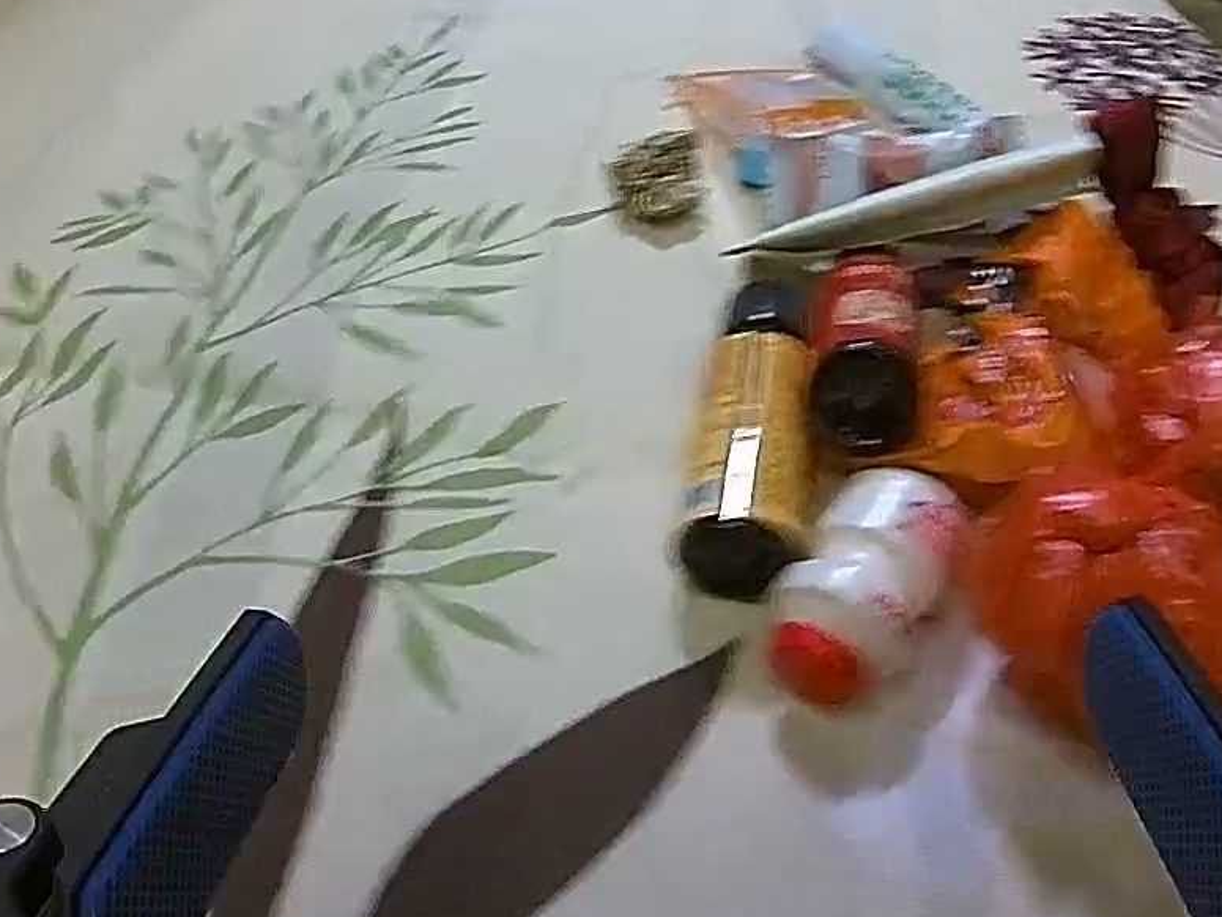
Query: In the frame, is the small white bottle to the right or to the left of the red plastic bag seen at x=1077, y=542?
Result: left
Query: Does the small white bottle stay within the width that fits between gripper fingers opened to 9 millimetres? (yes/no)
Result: no
